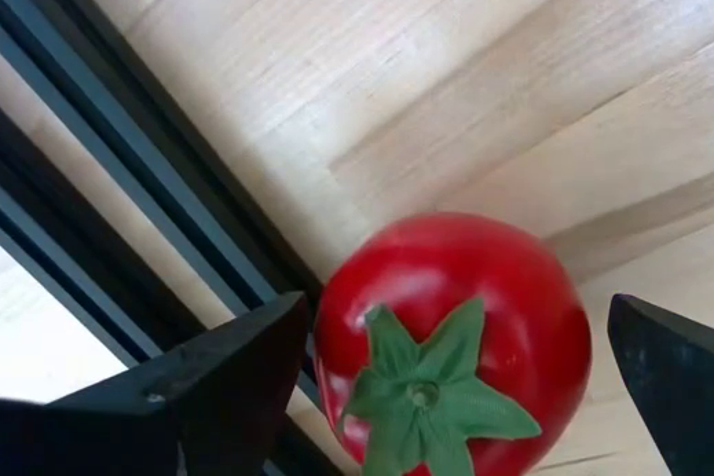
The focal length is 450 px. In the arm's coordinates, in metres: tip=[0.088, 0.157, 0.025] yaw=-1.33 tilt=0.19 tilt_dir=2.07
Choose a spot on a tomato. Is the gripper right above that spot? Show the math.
Tomato: pixel (451, 341)
Going straight down, the gripper lands at: (463, 311)
Gap right in the image ≈ -0.001 m
Gap up in the image ≈ 0.006 m (as if seen from straight overhead; perspective puts the point's pixel below the landing spot)
Image right, in the arm's axes = (cos(yaw), sin(yaw)) = (cos(-1.33), sin(-1.33)) = (0.238, -0.971)
Image up, in the arm's axes = (-sin(yaw), cos(yaw)) = (0.971, 0.238)
Move = gap right · image right + gap up · image up = -0.001 · (0.238, -0.971) + 0.006 · (0.971, 0.238) = (0.006, 0.002) m
Goal = tip + move = (0.088, 0.157) + (0.006, 0.002) = (0.094, 0.159) m
Distance to move = √(0.006² + 0.002²) = 0.006 m
Lined up (within 0.02 m)? 0.006 < 0.02, so yes
